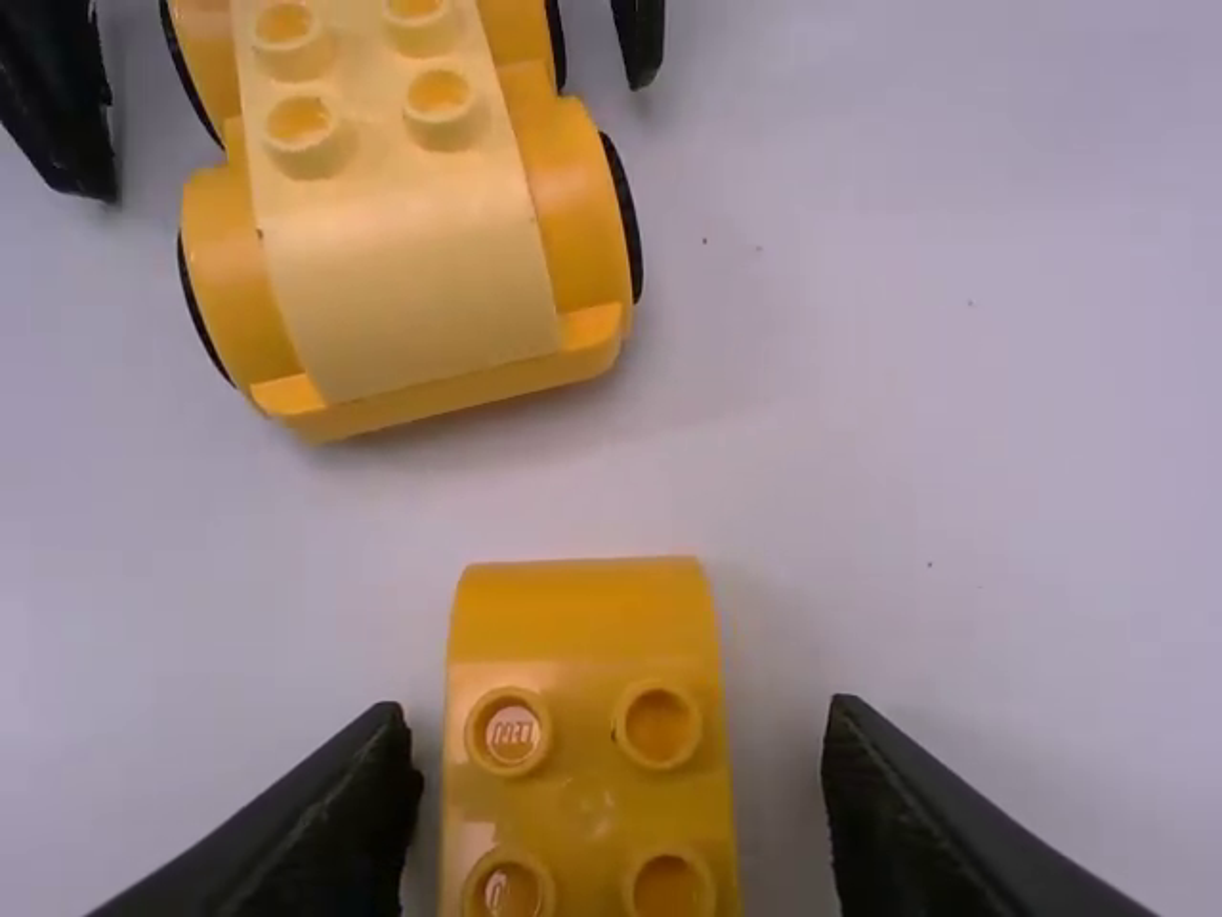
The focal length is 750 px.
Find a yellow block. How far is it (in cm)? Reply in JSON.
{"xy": [587, 763], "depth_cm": 7.9}
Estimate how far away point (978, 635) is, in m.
0.11
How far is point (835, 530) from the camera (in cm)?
11.3
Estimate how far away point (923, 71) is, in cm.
14.6
